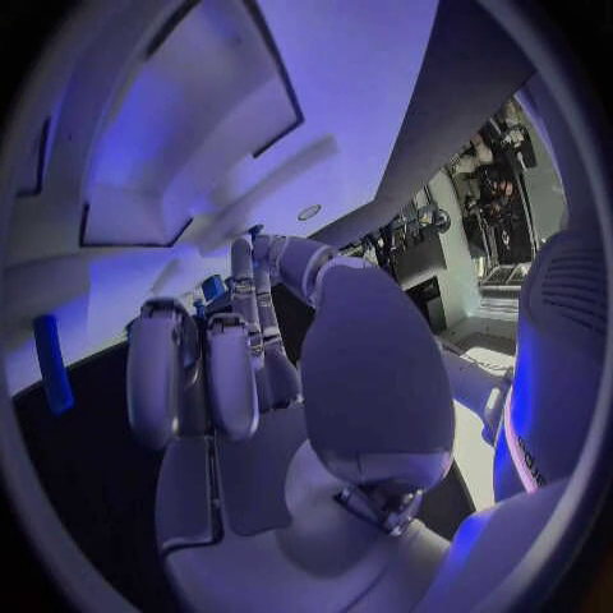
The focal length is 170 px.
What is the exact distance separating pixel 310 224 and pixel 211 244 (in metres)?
0.116

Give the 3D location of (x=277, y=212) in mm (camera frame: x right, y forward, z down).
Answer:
(-18, 121, -56)

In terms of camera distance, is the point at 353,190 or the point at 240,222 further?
the point at 353,190

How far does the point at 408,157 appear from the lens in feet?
0.434

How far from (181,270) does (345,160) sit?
0.143 meters

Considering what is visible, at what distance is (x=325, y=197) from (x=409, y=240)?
59.79 inches

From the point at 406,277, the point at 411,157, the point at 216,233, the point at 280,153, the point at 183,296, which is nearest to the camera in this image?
the point at 280,153

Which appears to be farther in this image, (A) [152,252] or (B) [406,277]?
(B) [406,277]

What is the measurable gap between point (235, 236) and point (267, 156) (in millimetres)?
66

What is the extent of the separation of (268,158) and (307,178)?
3.8 centimetres

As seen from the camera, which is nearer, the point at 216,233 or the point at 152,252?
the point at 152,252

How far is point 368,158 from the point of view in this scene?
10.7 centimetres

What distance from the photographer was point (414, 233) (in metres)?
1.255

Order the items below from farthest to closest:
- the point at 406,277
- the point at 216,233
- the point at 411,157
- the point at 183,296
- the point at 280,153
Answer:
the point at 406,277 > the point at 183,296 > the point at 411,157 > the point at 216,233 > the point at 280,153

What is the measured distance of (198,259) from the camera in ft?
0.404

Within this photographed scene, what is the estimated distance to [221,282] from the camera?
0.577 ft

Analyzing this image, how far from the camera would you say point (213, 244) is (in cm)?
11.6

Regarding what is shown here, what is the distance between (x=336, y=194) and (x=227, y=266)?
124 mm

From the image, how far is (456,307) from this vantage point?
225.9 centimetres

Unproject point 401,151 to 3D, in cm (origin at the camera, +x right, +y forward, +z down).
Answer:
(9.2, 11.8, -11.4)

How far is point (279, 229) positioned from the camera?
0.493 ft

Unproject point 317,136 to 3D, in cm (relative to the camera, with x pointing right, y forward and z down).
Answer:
(0.8, 6.9, -6.7)

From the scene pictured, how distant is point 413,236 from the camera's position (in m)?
1.268
